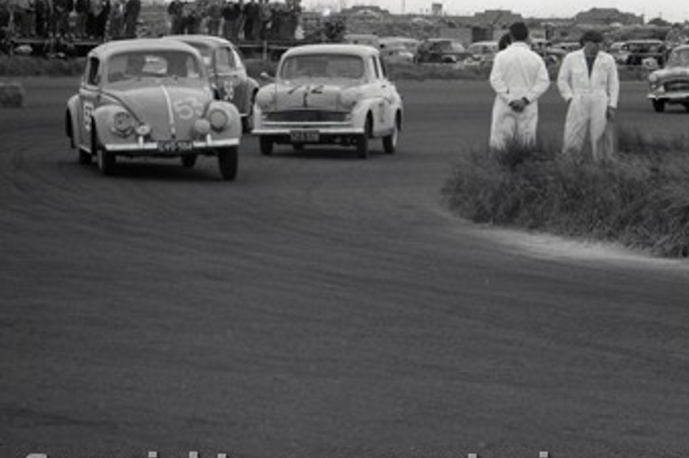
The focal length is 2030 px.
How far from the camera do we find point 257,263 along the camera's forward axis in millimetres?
14067

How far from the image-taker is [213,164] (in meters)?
24.5

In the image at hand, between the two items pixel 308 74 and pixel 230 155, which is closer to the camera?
pixel 230 155

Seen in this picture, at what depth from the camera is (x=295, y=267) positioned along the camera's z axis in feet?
45.3

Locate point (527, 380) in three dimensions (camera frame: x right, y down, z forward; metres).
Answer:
(0.86, 0.71, 9.50)

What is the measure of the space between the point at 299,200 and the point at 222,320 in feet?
27.3

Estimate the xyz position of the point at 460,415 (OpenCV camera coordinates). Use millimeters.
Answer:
(492, 793, 8630)

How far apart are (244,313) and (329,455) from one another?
3885 mm

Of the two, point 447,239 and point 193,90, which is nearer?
point 447,239

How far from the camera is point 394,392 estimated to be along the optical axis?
9154 millimetres

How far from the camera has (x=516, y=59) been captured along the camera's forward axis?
20.9 metres

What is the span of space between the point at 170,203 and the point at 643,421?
1078cm

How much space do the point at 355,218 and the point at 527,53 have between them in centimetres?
395

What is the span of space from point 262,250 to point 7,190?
563cm

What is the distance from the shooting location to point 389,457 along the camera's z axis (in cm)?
776

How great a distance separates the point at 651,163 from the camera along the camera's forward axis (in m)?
17.1

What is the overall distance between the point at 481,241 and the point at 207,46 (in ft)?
47.2

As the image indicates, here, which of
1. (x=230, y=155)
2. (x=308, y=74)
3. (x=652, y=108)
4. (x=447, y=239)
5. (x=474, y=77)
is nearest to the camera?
(x=447, y=239)

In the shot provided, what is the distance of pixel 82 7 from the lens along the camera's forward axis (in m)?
55.0

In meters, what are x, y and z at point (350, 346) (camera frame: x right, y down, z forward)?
(0.03, 0.61, 10.41)

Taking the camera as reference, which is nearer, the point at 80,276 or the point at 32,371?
the point at 32,371

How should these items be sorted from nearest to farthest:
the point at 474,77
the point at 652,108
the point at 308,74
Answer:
the point at 308,74
the point at 652,108
the point at 474,77

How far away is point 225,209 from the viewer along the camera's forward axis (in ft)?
60.7
